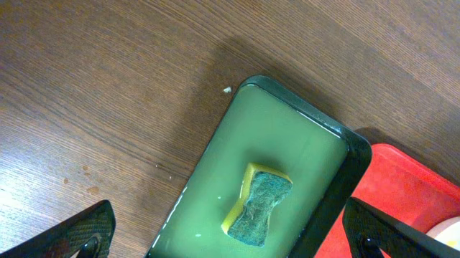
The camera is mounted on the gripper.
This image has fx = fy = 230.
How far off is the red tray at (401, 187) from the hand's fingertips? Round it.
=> 0.36 m
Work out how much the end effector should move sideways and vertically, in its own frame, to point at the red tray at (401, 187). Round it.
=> 0.25 m to the right, then 0.16 m down
